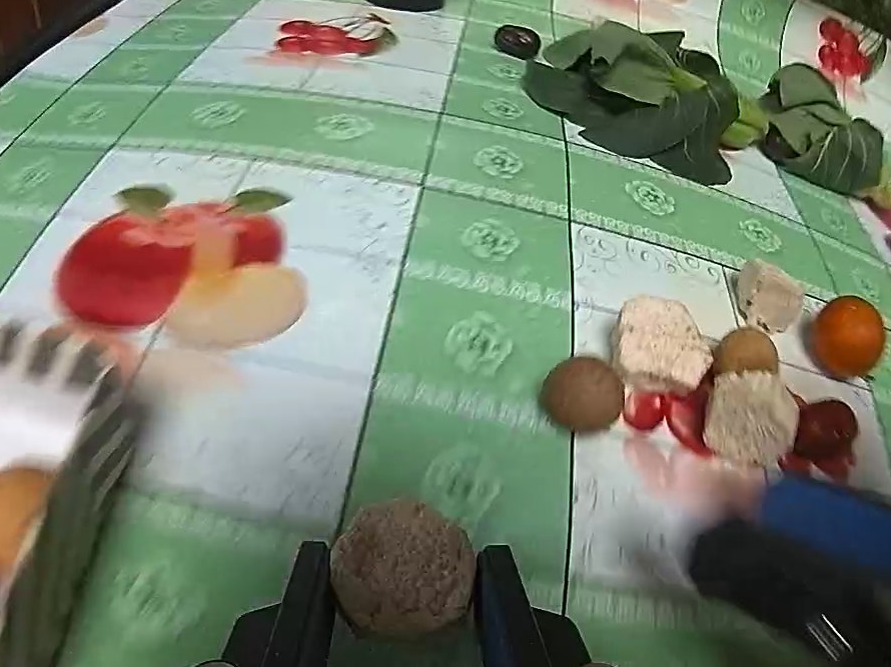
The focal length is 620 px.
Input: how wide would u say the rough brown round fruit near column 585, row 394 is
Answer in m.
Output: 0.023 metres.
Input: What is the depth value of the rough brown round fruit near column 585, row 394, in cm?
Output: 16.0 centimetres.
